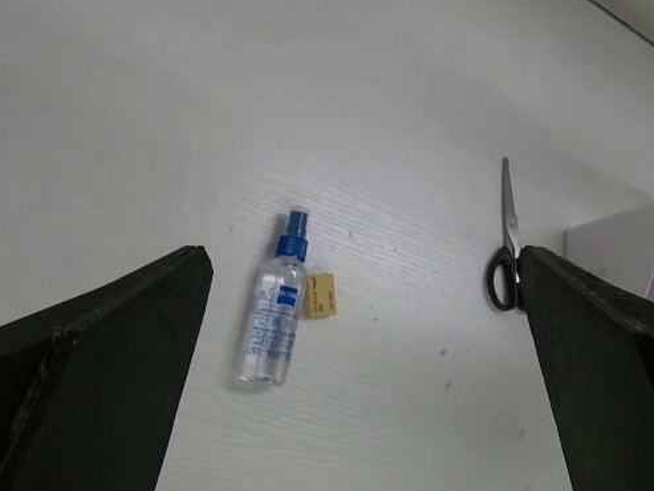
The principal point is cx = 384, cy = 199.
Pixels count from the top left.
Measured from the camera, what are the coordinates of the bottle along x right, y down, z forward? Please use millimeters. (-82, 108, 354)
Where in 3D space is the small tan eraser, relative to the camera? Use the camera axes x right, y down, z forward and give the answer in millimeters. (-49, 73, 398)
